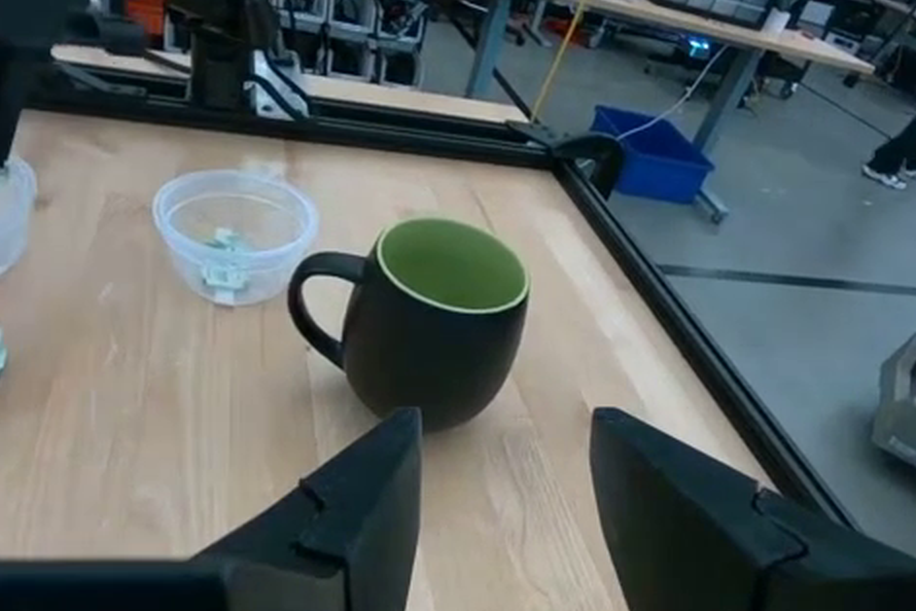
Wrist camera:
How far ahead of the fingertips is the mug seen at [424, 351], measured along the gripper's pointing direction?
19.7 centimetres

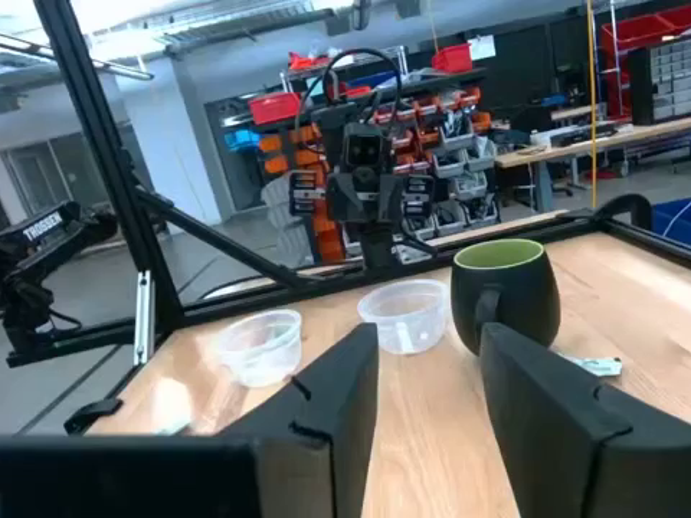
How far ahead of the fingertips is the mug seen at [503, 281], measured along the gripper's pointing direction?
25.2 centimetres

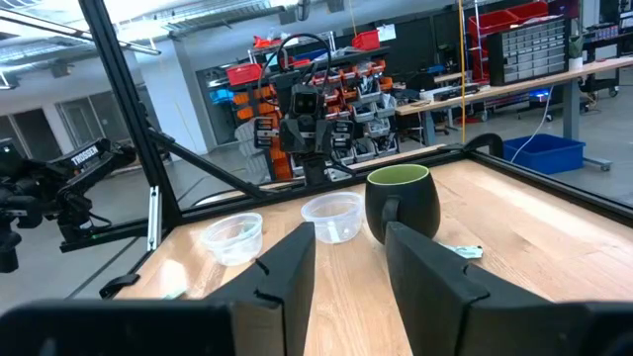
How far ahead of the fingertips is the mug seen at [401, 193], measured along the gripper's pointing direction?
25.2 centimetres

